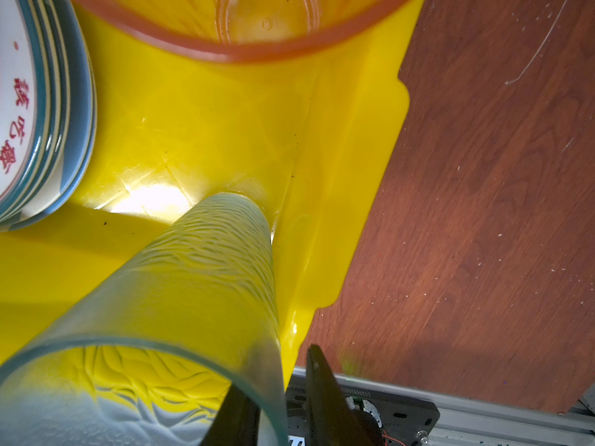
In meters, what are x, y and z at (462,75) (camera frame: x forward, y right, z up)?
(0.177, 0.112, 0.095)

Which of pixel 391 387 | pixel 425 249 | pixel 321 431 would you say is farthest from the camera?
pixel 391 387

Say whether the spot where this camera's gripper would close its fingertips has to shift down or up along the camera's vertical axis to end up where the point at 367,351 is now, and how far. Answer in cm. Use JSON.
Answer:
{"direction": "down", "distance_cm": 7.3}

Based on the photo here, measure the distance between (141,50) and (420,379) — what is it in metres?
0.370

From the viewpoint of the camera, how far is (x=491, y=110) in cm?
18.7

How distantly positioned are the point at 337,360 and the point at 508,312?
171 millimetres

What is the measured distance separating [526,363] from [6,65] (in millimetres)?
475

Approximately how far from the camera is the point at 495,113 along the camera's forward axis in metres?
0.188

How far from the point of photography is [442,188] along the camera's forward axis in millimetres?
205

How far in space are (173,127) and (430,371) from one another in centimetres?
32.6

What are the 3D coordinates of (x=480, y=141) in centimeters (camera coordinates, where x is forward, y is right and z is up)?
(19.4, 13.6, 5.7)

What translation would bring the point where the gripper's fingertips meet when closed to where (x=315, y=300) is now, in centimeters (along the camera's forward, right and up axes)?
(1.7, 1.4, 1.6)

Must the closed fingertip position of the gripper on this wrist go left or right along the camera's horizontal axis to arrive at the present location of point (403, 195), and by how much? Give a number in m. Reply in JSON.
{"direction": "right", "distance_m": 0.090}

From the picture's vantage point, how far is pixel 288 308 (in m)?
0.117

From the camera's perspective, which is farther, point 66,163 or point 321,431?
point 66,163

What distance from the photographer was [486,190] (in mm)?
209

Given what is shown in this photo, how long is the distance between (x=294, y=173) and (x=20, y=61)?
0.520 ft

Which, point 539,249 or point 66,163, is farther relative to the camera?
point 539,249

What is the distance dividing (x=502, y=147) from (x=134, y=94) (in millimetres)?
266

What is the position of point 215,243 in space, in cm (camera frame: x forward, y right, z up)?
(10.8, -3.6, -0.9)

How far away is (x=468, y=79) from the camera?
17.8cm

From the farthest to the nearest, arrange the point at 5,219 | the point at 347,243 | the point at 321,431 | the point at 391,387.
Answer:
the point at 391,387
the point at 5,219
the point at 347,243
the point at 321,431

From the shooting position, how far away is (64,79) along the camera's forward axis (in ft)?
0.406

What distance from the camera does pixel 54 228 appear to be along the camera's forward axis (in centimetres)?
18.2

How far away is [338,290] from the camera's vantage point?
111mm

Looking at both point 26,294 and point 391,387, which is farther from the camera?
point 391,387

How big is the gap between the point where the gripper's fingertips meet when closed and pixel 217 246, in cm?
5.0
